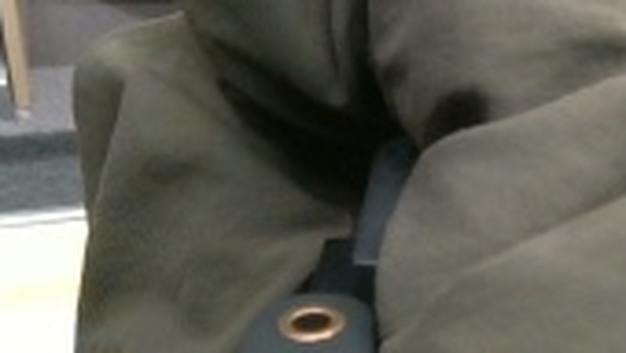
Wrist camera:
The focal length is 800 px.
Give me the depth of pixel <605, 281>. In metres, please. 0.068 metres
Find the depth of pixel <12, 119>. In metres, please. 1.556 metres
What's the depth to the fabric near <491, 134>, in metres? 0.080 metres
I'm checking: pixel <307, 145> further than 0.3 metres from the camera? no
How far away does pixel <340, 31> sit from the point where this was shot, in metres? 0.110 metres
